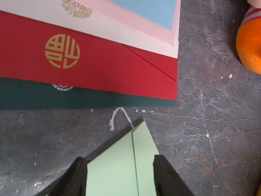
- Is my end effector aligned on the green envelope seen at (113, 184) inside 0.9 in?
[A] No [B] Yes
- [A] No
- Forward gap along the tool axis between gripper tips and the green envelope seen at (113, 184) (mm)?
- 16 mm
